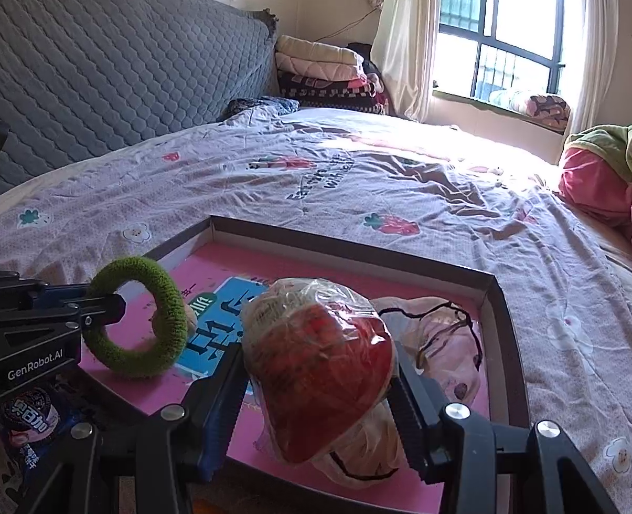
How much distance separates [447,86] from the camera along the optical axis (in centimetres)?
274.1

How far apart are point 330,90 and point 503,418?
1873 millimetres

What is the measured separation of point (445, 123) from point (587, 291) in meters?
2.53

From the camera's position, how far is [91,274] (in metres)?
0.27

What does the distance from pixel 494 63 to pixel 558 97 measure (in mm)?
885

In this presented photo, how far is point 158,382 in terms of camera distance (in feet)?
0.58

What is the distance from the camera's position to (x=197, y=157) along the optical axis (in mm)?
594

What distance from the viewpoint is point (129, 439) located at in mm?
65

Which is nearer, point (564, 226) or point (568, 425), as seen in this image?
point (568, 425)

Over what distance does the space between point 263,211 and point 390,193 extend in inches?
8.52

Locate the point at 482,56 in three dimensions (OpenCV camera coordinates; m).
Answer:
(1.732, -2.102, 2.557)

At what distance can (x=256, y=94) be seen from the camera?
147.0 centimetres

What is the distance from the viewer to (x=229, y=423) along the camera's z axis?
8.6 cm

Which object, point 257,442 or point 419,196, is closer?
point 257,442

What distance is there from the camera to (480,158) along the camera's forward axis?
2.636ft

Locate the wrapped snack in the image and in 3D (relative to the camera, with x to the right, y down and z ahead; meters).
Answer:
(319,360), at (0.001, 0.030, 0.089)

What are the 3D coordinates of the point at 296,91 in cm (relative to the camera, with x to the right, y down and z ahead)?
(-11.8, -98.2, 173.0)

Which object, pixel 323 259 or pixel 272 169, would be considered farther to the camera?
pixel 272 169
